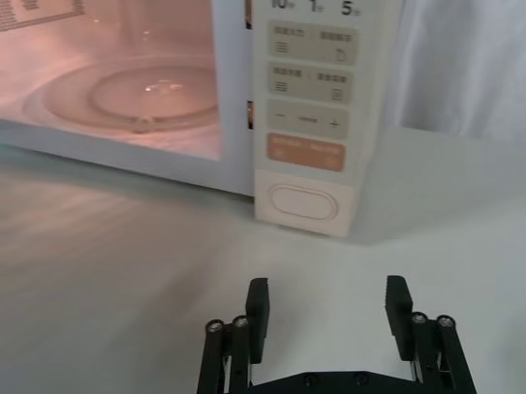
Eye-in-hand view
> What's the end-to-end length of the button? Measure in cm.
5.7 centimeters.
